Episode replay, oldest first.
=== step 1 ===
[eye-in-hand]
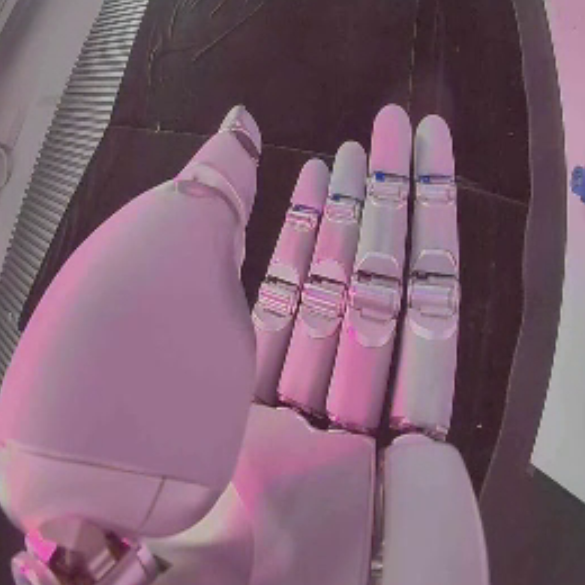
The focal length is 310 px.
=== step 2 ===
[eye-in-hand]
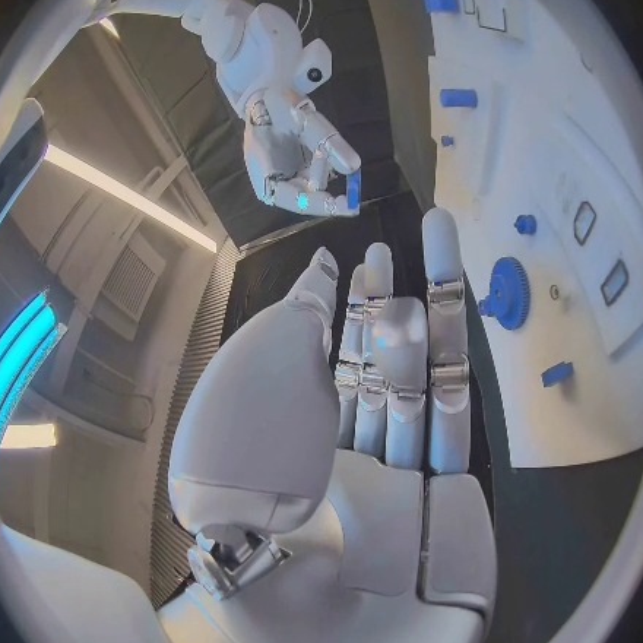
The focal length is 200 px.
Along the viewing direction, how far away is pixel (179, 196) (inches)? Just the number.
74.3
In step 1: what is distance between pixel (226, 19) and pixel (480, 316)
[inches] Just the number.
40.0
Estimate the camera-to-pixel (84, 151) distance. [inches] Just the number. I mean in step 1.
38.5
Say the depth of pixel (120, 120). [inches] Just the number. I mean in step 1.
36.7
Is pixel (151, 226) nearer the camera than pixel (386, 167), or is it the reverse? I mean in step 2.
pixel (386, 167)
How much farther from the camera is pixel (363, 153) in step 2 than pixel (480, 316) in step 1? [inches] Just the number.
14.4
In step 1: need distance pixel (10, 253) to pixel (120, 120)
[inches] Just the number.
33.5
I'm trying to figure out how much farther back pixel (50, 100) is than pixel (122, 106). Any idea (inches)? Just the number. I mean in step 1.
7.3
